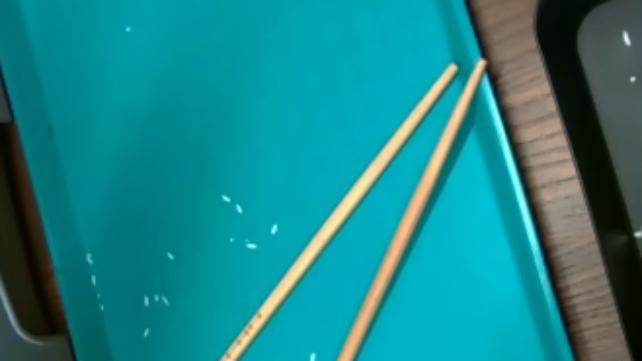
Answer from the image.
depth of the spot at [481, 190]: 29 cm.
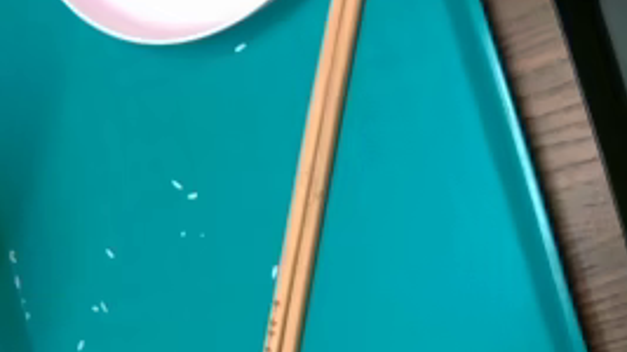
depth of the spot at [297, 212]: 33 cm.
